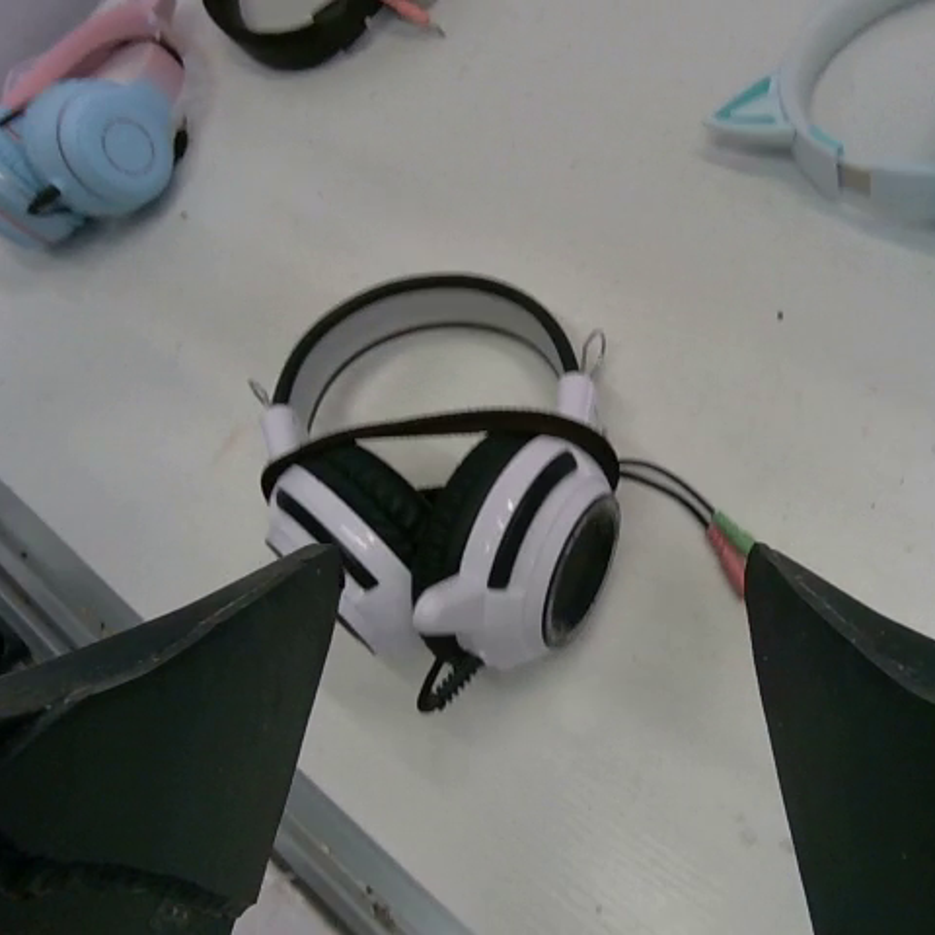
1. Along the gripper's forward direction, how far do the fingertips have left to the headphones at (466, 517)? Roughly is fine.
~3 inches
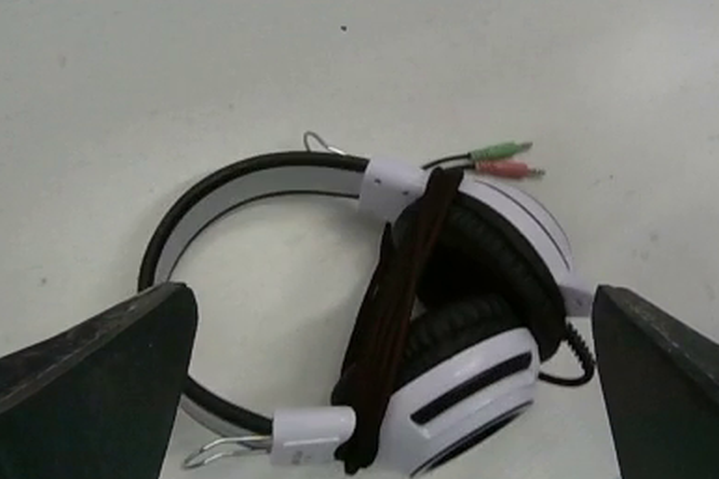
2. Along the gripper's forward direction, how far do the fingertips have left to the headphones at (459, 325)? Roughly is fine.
~3 inches
